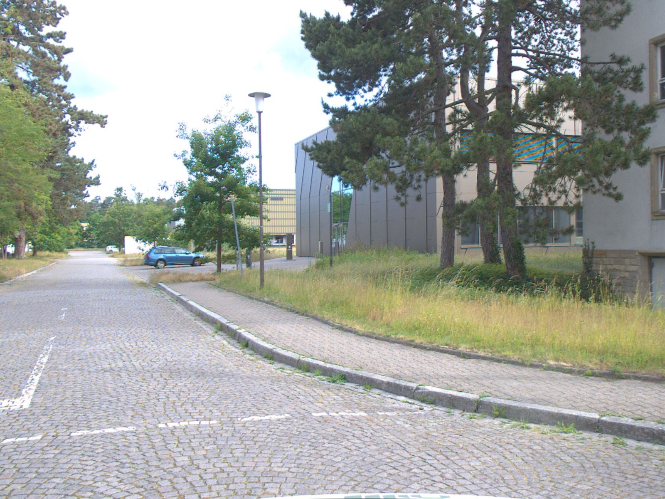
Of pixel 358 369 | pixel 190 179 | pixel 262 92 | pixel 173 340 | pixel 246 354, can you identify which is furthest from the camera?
pixel 190 179

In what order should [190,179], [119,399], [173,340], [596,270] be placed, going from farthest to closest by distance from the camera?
[190,179], [596,270], [173,340], [119,399]

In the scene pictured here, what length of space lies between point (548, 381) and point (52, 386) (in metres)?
5.49

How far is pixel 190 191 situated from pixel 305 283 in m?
11.6

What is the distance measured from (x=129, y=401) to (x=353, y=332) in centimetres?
491

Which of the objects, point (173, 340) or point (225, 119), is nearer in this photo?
point (173, 340)

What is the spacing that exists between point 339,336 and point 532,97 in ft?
34.6

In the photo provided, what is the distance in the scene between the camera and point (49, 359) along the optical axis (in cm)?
949

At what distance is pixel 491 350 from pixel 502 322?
88 cm

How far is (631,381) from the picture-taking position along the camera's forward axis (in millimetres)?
7214

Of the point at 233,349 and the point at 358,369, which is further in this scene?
the point at 233,349

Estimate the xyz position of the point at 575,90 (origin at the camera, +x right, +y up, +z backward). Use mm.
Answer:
(6315, 3952, -17163)

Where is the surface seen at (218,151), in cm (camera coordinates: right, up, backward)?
(-496, 408, -2951)

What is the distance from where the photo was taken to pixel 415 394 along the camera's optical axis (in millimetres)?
7521

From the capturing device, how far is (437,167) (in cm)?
1794

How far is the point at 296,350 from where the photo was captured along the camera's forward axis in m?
9.70

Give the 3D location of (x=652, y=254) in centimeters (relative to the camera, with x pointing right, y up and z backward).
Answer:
(1093, -16, -2251)

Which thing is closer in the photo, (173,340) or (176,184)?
(173,340)

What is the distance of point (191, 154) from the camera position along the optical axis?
30618 mm

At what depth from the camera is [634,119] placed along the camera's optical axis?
1868 centimetres

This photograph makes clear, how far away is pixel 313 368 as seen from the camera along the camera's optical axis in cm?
898

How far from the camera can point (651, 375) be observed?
7.29m

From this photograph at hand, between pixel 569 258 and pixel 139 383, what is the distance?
27779 mm
